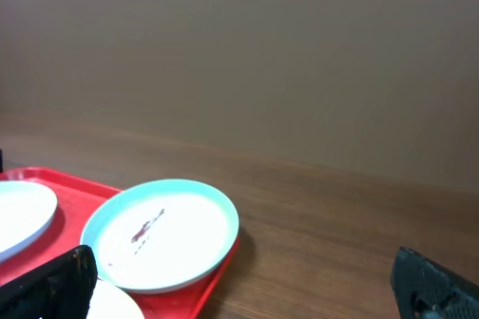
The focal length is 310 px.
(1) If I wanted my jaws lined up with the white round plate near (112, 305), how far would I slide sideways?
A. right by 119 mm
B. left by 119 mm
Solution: B
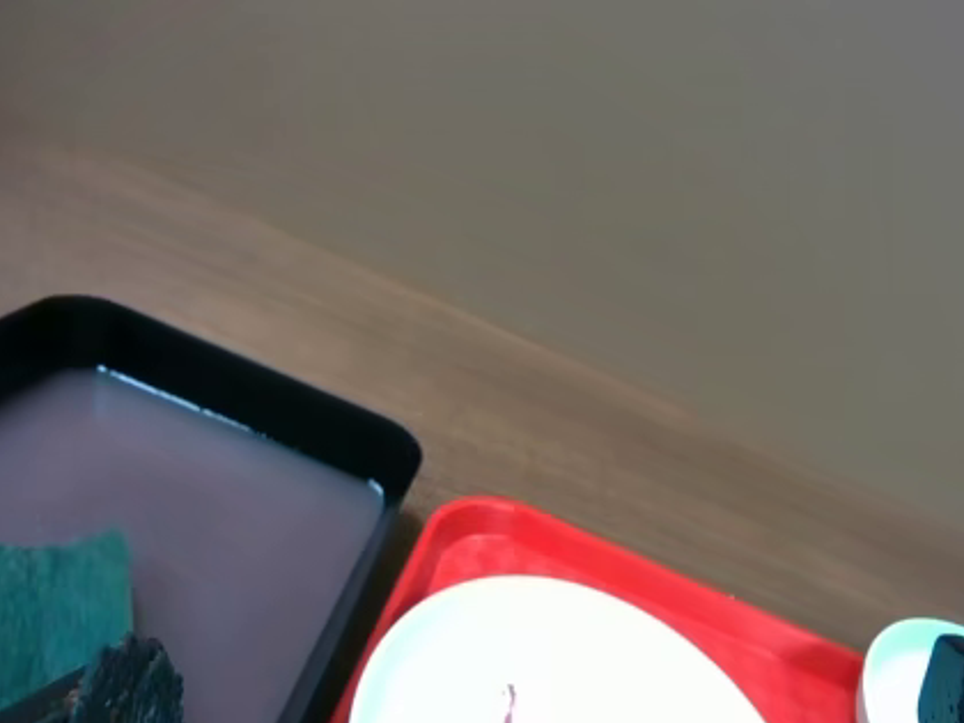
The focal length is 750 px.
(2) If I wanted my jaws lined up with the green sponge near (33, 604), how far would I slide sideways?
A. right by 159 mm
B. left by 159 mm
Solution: B
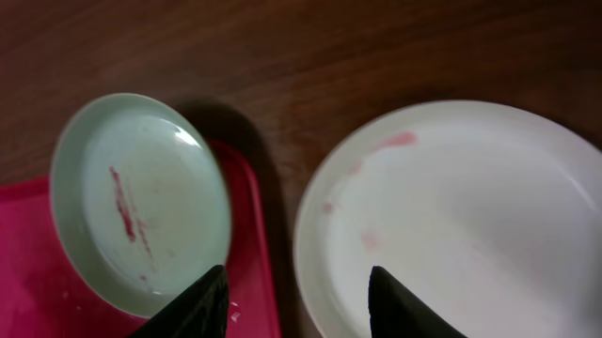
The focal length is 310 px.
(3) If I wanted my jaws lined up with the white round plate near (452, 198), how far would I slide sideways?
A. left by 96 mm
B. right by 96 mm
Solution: B
